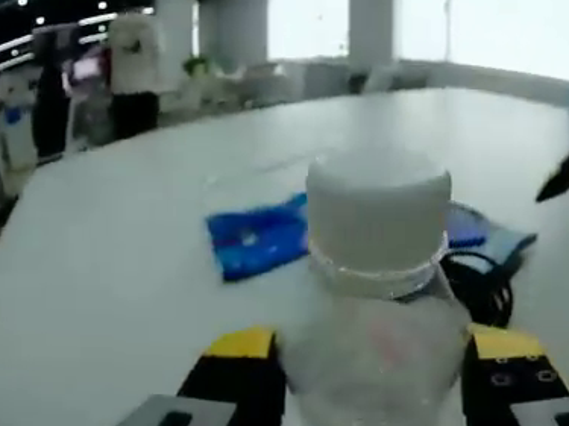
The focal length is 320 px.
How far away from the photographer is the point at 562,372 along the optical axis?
14.8 cm

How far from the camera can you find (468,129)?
2.566 feet

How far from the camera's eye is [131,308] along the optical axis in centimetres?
28.3

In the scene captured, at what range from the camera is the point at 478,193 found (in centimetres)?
42.7

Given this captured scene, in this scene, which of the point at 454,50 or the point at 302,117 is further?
the point at 454,50

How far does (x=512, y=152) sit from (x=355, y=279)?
0.735 meters

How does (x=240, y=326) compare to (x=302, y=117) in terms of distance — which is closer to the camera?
(x=240, y=326)

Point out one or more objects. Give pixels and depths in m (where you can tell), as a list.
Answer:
- clear plastic bottle (377, 291)
- white table (99, 276): 0.331 m

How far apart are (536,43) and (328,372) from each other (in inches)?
102.39

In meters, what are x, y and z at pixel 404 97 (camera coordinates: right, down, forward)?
(0.534, -0.534, 1.339)

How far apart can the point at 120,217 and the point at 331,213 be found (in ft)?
1.576

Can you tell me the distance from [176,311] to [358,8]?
3.414m

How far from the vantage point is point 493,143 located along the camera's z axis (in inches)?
25.75

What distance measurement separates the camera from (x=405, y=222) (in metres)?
0.063

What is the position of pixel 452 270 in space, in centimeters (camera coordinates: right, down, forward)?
(14.8, 5.5, 25.8)

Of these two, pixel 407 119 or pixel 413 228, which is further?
pixel 407 119

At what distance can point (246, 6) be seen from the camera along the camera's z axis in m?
4.577

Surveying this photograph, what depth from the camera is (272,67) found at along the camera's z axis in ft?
9.556
